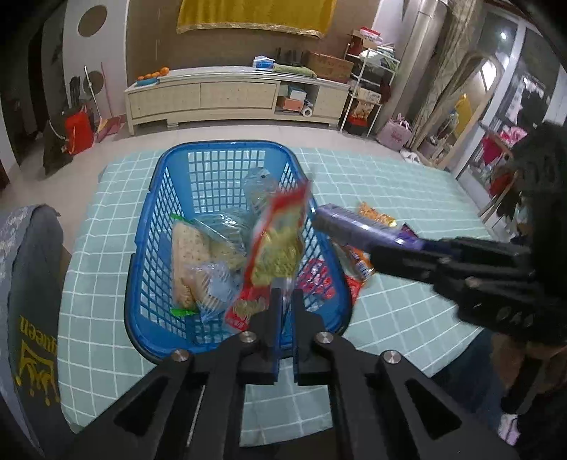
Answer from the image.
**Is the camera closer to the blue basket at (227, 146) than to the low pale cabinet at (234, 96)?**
Yes.

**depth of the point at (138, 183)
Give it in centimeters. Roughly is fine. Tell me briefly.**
The estimated depth of the point at (138, 183) from the camera is 32 centimeters.

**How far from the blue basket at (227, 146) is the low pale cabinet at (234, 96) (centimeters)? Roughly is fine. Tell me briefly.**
Straight-line distance, the low pale cabinet at (234, 96) to the blue basket at (227, 146): 129 centimeters.

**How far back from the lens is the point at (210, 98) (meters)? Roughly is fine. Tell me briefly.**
The depth of the point at (210, 98) is 1.16 meters.

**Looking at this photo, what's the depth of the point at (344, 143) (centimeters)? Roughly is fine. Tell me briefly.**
In this image, the depth of the point at (344, 143) is roughly 147 centimeters.

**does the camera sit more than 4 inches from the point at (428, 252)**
No.

